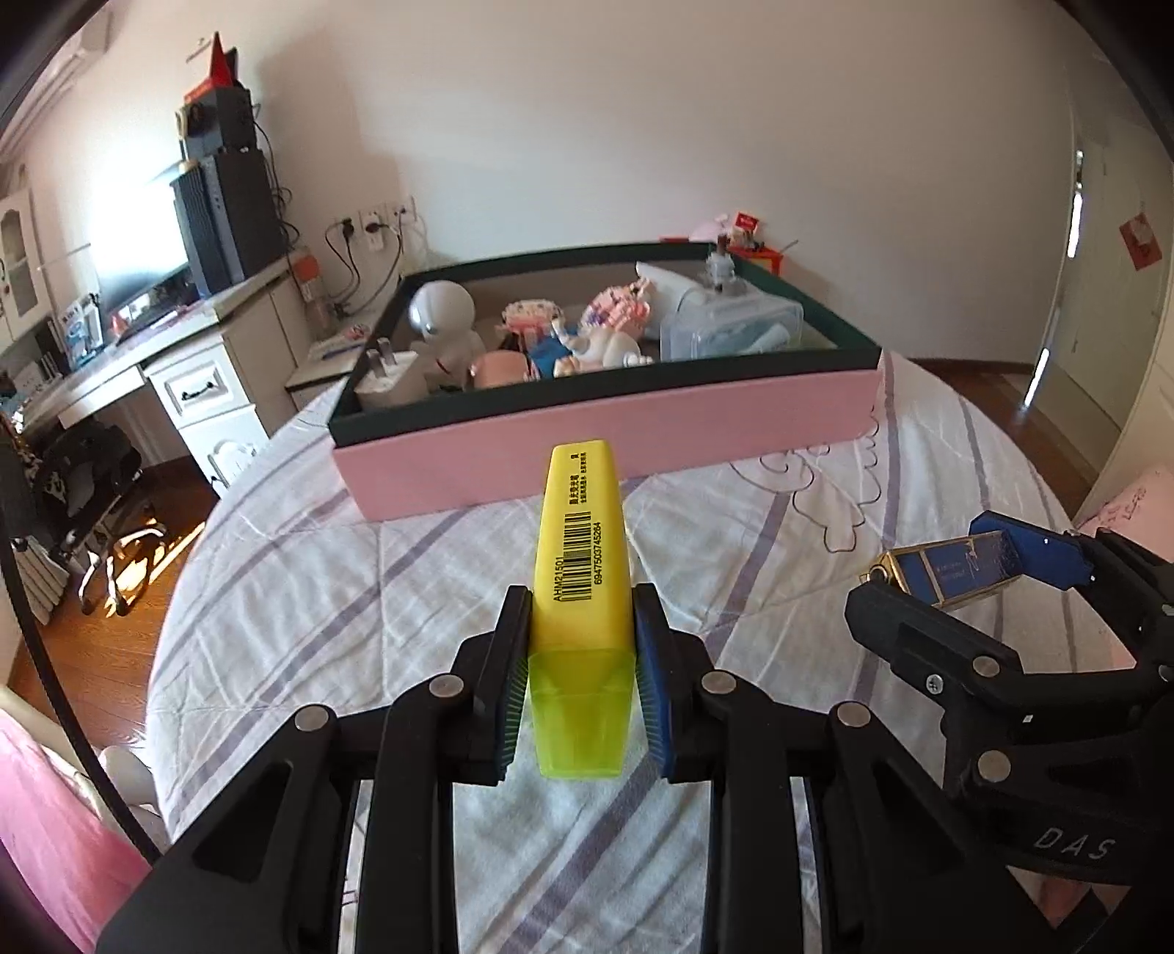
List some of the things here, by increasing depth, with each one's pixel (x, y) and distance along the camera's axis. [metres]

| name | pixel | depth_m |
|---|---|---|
| pink box | [473, 448] | 0.192 |
| clear plastic container | [753, 321] | 0.217 |
| white astronaut figurine | [601, 347] | 0.239 |
| white astronaut figurine | [443, 312] | 0.259 |
| pink haired figurine | [624, 309] | 0.273 |
| white desk | [219, 369] | 0.768 |
| white power adapter | [373, 224] | 1.086 |

